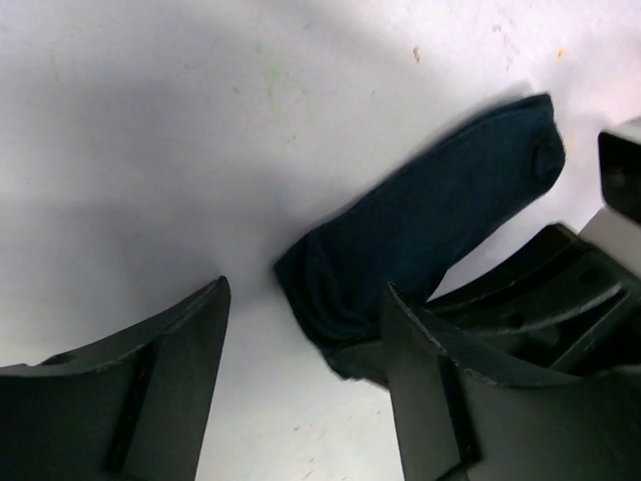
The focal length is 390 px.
What's the camera depth reading for the dark navy knitted ankle sock at (421, 235)? Answer in a sentence.
The dark navy knitted ankle sock at (421, 235) lies at roughly 18.7cm from the camera.

Depth of pixel (229, 251) from the viewer? Tell me briefly.
The image puts pixel (229, 251) at a depth of 14.6cm.

closer to camera: pixel (20, 74) or pixel (561, 279)? Answer in a sentence.
Comparing pixel (20, 74) with pixel (561, 279), the nearer to the camera is pixel (20, 74).

